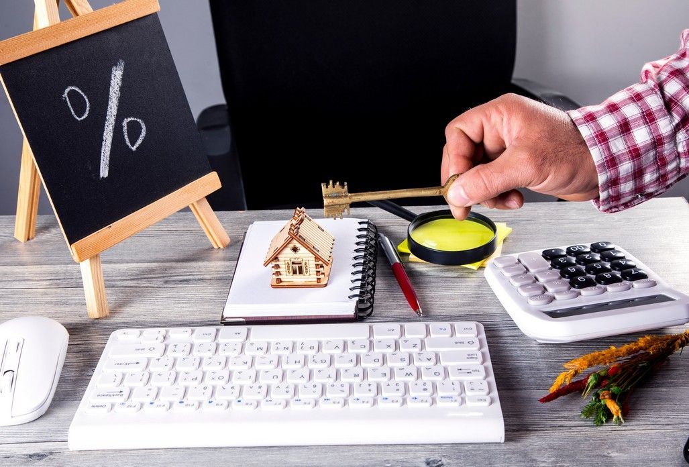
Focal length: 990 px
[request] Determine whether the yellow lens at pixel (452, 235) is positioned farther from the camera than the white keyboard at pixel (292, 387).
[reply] Yes.
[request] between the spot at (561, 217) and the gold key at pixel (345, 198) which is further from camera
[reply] The spot at (561, 217).
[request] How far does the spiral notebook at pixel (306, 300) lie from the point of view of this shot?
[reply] 82.5 cm.
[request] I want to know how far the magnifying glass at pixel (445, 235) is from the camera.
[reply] 91.3 cm.
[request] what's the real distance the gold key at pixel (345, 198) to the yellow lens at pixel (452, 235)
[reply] 13.9 cm.
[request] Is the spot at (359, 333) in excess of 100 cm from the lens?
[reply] No.
